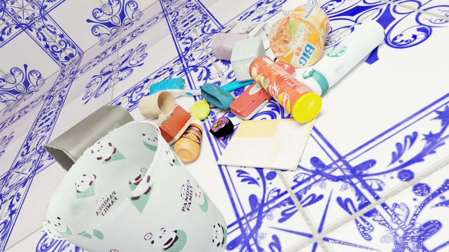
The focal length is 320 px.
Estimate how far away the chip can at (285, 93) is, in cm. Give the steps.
Opposite edges: (256, 58), (315, 116)
Physical size across the line of sight: about 19.6 cm
Size in pixels = sqrt((315 - 256)^2 + (116 - 58)^2) = 83 px
Depth = focal length * physical size / size in pixels = 320 * 19.6 / 83 = 75.6 cm
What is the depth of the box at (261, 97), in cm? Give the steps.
Opposite edges: (236, 115), (290, 64)
Physical size across the line of sight: about 20.3 cm
Size in pixels = sqrt((290 - 236)^2 + (115 - 64)^2) = 74 px
Depth = focal length * physical size / size in pixels = 320 * 20.3 / 74 = 87.8 cm
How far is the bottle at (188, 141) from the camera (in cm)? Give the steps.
Opposite edges: (201, 122), (176, 155)
Physical size across the line of sight: about 11.2 cm
Size in pixels = sqrt((201 - 176)^2 + (155 - 122)^2) = 41 px
Depth = focal length * physical size / size in pixels = 320 * 11.2 / 41 = 87.4 cm
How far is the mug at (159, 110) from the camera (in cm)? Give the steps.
Opposite edges: (168, 92), (145, 117)
Physical size across the line of sight: about 11.7 cm
Size in pixels = sqrt((168 - 145)^2 + (117 - 92)^2) = 34 px
Depth = focal length * physical size / size in pixels = 320 * 11.7 / 34 = 110.1 cm
